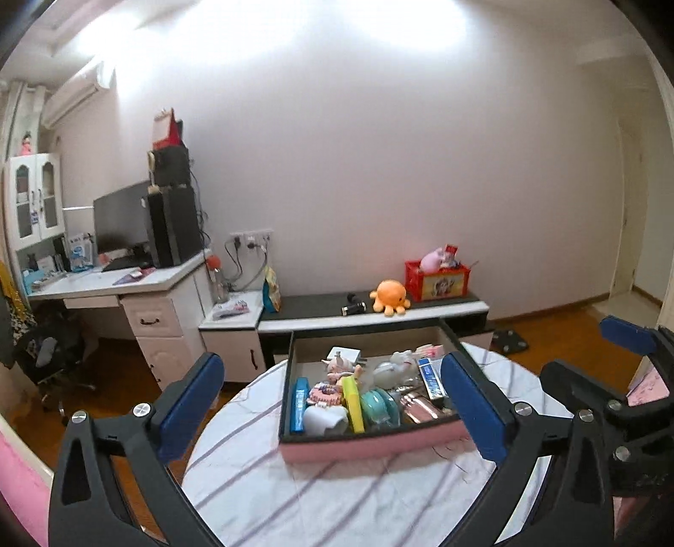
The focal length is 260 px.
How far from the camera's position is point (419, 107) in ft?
3.915

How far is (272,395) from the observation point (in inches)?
14.47

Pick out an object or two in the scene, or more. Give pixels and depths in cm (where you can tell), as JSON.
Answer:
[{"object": "yellow stick", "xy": [352, 404], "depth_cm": 30.0}, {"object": "office chair", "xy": [52, 359]}, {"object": "teal round case", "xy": [379, 406], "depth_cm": 29.0}, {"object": "copper-pink cup", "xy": [422, 408], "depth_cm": 27.9}, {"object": "monitor", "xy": [120, 219], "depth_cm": 109.2}, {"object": "red crate", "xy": [439, 281], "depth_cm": 129.0}]

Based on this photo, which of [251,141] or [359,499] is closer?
[359,499]

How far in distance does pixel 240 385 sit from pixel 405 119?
168.5 cm

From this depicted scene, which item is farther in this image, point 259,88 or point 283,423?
point 259,88

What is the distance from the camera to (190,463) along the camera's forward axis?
0.755 feet

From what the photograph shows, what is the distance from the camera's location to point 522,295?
1.629 meters

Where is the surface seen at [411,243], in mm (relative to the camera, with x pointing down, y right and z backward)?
(-169, 422, -1440)

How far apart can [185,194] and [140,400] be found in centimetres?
120.1

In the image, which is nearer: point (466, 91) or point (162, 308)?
point (162, 308)

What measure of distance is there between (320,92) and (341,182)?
52.0 cm

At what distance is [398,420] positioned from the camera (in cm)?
27.9

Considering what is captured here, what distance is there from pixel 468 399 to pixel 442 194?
1.477m

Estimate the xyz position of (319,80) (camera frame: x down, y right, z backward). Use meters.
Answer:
(-1.031, -0.085, -1.116)

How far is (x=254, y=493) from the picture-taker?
204mm

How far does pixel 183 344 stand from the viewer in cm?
96.0

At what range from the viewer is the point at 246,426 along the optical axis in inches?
11.97
